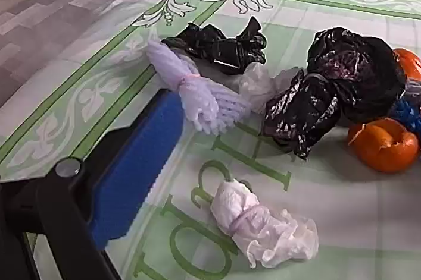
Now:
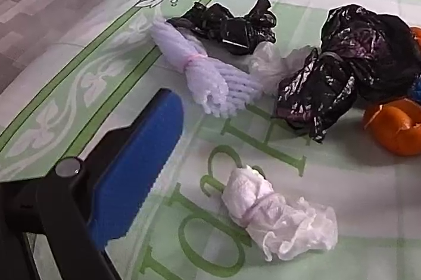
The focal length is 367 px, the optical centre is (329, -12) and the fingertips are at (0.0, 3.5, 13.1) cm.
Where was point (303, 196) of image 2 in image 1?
[286, 208]
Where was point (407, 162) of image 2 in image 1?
[388, 178]
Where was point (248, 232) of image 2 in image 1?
[234, 240]
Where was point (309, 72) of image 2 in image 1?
[295, 93]
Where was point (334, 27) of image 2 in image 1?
[320, 49]
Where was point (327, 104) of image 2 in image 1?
[310, 124]
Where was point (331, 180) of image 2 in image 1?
[315, 194]
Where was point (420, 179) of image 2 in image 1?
[401, 195]
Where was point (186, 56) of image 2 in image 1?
[180, 75]
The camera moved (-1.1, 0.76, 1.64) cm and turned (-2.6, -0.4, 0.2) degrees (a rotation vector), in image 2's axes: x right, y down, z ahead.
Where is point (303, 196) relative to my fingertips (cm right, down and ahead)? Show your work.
Match in image 1: (286, 208)
Lens distortion: too large to triangulate
Estimated depth ≈ 24.1 cm
Right of the camera ≈ -1.9 cm
Down from the camera ≈ 15.5 cm
From the fingertips = (right, down, depth) - fingertips = (-1.9, 15.5, 24.1) - (0.0, 3.5, 13.1) = (-1.9, 12.0, 11.0) cm
Is that point where the fingertips would close? no
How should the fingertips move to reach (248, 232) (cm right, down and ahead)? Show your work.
Match in image 1: (234, 240)
Lens distortion: too large to triangulate
Estimated depth ≈ 19.5 cm
Right of the camera ≈ -5.3 cm
Down from the camera ≈ 15.8 cm
From the fingertips = (right, down, depth) - fingertips = (-5.3, 15.8, 19.5) - (0.0, 3.5, 13.1) = (-5.3, 12.3, 6.4) cm
Is that point where the fingertips would close? no
